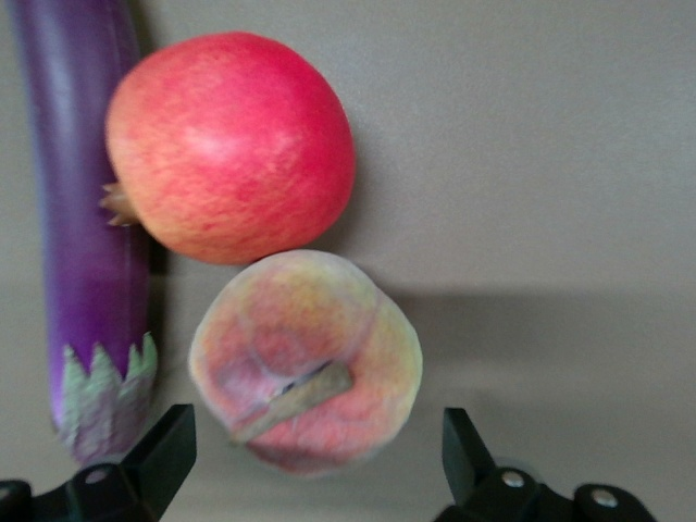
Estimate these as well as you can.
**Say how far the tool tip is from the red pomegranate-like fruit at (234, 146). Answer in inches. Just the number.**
4

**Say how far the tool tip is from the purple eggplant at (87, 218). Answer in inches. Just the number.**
5

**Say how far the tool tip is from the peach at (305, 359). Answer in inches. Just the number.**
2

